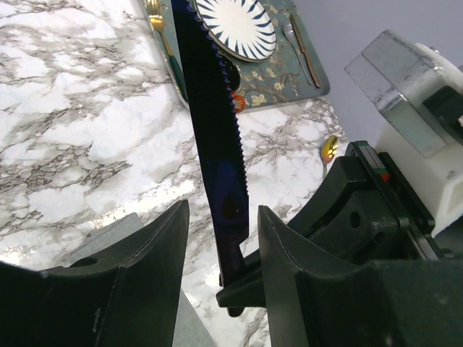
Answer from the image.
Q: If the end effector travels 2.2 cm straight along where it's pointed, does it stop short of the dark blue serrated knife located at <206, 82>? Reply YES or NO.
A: NO
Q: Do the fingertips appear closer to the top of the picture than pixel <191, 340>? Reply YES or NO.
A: YES
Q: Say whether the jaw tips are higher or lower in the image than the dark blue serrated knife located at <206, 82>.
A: lower
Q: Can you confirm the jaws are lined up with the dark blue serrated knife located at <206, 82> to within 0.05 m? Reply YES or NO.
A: NO
